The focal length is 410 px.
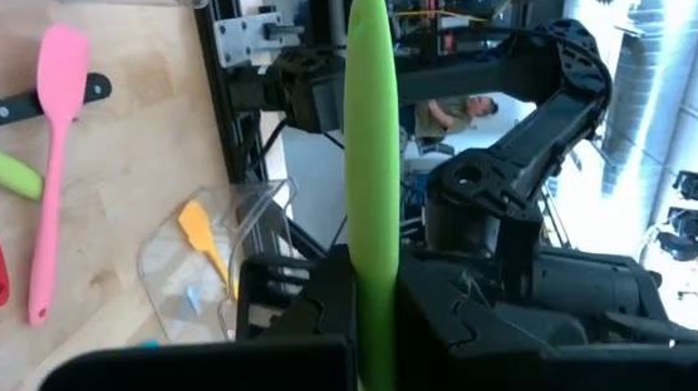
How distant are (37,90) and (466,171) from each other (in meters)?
0.293

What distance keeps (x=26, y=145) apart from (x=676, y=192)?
421.3cm

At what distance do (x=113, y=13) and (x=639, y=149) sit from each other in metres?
4.487

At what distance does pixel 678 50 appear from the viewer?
3411mm

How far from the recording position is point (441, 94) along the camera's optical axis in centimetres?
45.3

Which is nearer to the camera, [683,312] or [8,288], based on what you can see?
[8,288]

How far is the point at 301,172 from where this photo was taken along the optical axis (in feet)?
10.301

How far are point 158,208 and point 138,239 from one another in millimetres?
39

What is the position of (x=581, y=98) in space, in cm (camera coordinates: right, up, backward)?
(20.4, 8.5, -36.1)

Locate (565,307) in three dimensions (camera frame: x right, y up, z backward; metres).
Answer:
(0.114, -0.059, -0.220)

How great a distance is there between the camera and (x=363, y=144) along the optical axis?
8.2cm

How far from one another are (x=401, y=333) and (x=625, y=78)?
183.57 inches

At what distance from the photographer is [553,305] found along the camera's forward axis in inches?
8.74

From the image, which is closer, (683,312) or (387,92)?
(387,92)

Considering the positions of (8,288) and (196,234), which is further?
(196,234)

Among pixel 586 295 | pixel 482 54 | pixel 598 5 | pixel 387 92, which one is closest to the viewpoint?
pixel 387 92

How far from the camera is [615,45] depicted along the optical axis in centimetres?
389.3

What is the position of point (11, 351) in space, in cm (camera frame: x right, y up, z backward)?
(-22.6, -10.5, -26.1)

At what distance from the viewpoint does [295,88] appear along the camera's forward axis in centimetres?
45.5

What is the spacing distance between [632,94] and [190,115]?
441.7 cm

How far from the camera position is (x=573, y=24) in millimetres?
414

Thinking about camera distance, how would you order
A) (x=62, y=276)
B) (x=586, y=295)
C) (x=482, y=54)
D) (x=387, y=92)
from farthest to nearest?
(x=482, y=54) → (x=62, y=276) → (x=586, y=295) → (x=387, y=92)

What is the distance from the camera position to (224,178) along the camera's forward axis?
1.677 feet
